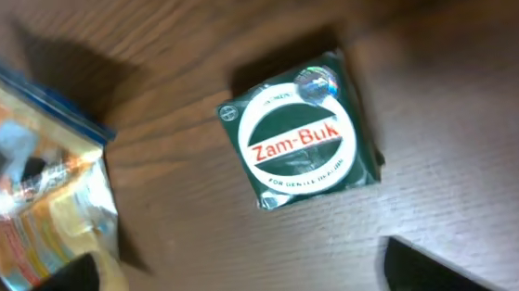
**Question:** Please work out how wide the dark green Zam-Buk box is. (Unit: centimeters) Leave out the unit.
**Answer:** 5.9

